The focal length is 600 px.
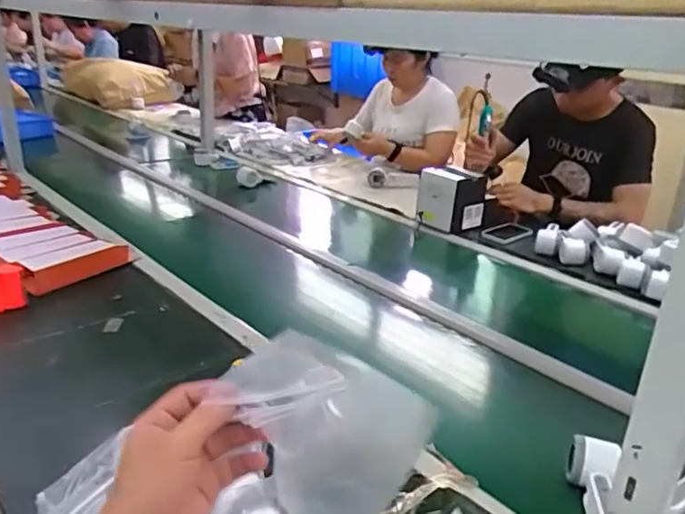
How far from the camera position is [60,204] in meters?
1.61

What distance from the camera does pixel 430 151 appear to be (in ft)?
7.07

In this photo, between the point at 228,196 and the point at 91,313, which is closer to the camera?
the point at 91,313

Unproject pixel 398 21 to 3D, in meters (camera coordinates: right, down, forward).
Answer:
(0.060, -0.252, 0.640)

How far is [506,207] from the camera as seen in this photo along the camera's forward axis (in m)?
1.66

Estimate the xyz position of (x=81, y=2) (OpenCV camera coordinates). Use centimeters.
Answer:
(-54.7, -53.4, 125.0)

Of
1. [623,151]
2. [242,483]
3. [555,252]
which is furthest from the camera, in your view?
[623,151]

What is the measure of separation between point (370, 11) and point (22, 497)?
2.329ft

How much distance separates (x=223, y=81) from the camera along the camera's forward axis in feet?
8.92

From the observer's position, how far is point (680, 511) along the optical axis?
666mm

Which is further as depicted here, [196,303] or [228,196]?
[228,196]

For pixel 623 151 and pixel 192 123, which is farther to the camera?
pixel 192 123

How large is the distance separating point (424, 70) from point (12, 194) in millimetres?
1372

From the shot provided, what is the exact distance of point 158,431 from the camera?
404 millimetres

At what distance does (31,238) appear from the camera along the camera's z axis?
4.132 ft

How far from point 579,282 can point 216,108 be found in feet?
6.55

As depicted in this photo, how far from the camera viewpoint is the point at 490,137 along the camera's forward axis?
1.59 meters

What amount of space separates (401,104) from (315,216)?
579 millimetres

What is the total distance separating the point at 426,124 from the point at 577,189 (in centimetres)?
58.4

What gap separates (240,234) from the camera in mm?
1605

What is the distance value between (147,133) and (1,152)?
1.982ft

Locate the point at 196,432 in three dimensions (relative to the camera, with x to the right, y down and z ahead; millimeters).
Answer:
(-97, 116, 395)

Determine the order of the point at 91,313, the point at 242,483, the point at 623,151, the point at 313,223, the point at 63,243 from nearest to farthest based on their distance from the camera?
the point at 242,483 < the point at 91,313 < the point at 63,243 < the point at 623,151 < the point at 313,223
